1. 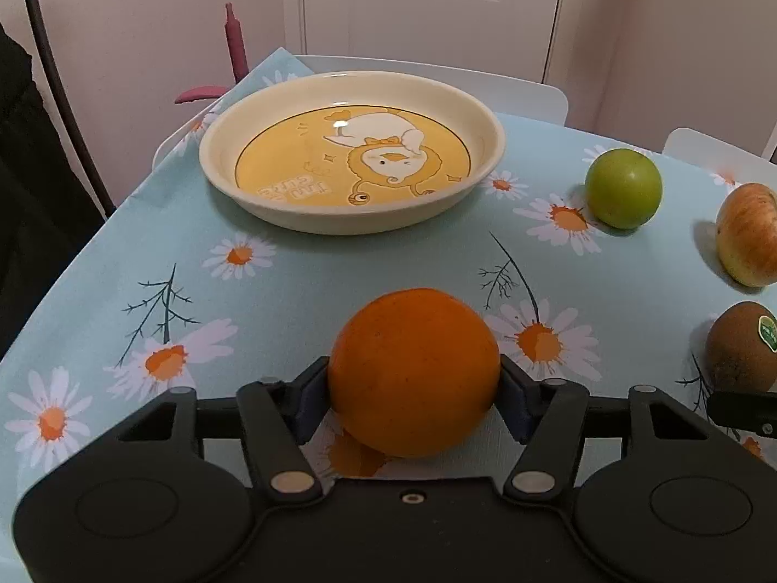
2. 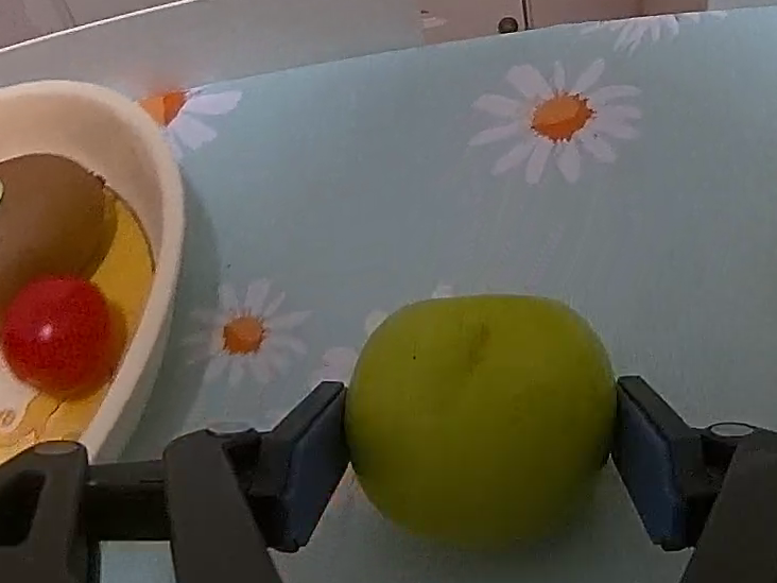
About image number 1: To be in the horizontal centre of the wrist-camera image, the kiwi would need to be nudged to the left.
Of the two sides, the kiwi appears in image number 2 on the left.
